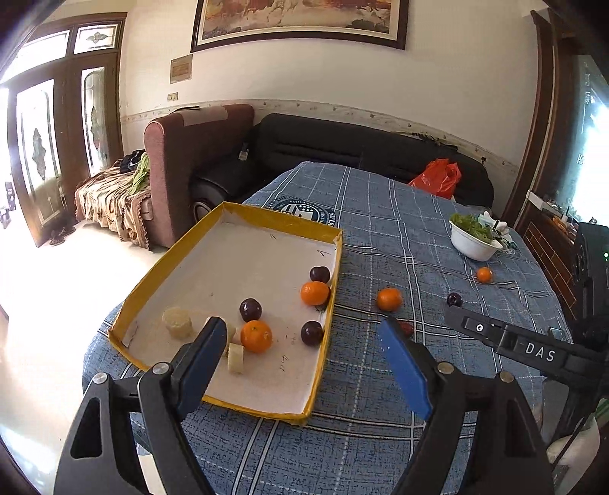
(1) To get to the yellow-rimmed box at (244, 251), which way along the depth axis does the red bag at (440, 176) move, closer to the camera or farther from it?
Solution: Closer
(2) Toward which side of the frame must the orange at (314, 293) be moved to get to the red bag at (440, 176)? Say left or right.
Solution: Right
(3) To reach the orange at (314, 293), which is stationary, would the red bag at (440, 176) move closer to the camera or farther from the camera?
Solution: Closer
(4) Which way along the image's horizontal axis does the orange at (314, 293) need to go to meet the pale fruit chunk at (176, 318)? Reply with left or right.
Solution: Left
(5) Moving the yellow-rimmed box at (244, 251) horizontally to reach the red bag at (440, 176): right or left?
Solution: Right
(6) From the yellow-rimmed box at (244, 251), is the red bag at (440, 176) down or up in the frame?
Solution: Up
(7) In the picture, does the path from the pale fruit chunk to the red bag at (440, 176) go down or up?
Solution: Up
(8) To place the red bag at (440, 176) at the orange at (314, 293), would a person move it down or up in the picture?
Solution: Down
